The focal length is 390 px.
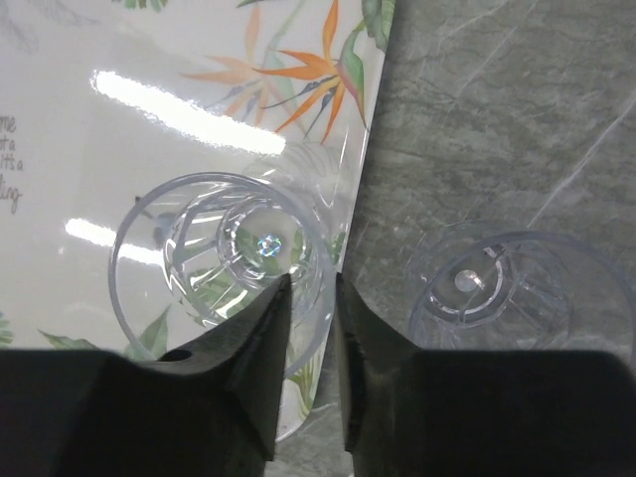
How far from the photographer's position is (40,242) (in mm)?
239

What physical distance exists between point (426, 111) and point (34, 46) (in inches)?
8.74

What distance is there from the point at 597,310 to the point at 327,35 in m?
0.219

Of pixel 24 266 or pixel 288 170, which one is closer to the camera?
pixel 288 170

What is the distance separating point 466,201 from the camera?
0.221m

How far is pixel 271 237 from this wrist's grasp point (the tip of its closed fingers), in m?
0.084

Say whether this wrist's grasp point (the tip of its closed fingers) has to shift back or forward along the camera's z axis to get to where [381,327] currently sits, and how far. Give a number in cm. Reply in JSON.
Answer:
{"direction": "back", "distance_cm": 5.5}

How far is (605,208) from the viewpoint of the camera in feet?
0.706

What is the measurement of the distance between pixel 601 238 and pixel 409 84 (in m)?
0.138

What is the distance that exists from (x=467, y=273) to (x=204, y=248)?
0.156 metres

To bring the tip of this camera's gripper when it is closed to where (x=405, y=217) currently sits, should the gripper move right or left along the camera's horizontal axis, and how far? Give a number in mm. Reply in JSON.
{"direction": "right", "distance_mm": 51}

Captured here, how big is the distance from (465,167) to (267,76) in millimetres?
120

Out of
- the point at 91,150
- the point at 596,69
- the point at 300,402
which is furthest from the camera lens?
the point at 300,402

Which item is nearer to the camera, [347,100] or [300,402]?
[347,100]

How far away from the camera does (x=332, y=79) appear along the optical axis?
210mm

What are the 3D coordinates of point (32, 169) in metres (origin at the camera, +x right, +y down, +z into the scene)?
(-0.175, -0.040, 0.230)

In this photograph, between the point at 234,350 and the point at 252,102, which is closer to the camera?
the point at 234,350

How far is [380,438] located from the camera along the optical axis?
6.0 centimetres

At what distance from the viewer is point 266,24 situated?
8.14 inches

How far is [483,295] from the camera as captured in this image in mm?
230

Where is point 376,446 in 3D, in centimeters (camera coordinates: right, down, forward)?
(0.8, 3.5, 6.4)

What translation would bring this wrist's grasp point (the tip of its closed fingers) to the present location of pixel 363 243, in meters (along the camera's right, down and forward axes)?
(0.027, -0.014, 0.081)

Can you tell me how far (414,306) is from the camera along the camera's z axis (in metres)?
0.234

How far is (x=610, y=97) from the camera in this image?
20.5 centimetres

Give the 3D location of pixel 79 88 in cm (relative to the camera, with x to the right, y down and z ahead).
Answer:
(-13.9, -8.4, 21.9)

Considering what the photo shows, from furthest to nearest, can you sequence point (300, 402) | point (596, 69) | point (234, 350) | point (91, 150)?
point (300, 402)
point (91, 150)
point (596, 69)
point (234, 350)

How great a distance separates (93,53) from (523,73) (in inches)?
9.24
